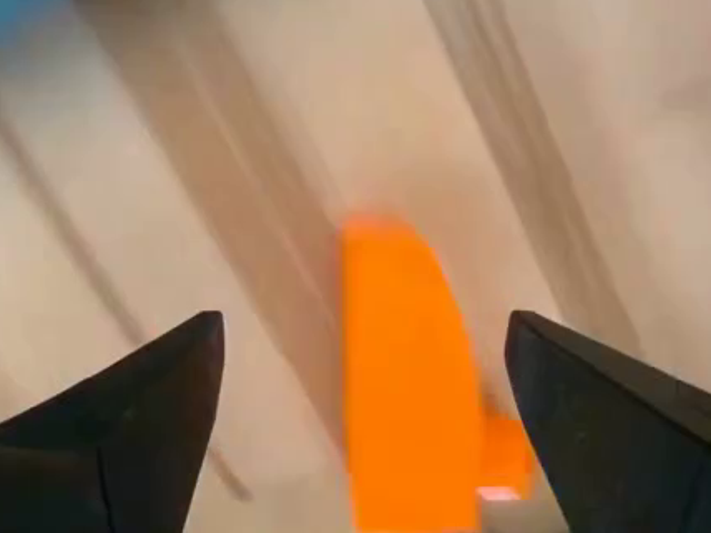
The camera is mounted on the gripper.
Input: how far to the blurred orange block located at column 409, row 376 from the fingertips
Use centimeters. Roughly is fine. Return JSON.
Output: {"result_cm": 6}
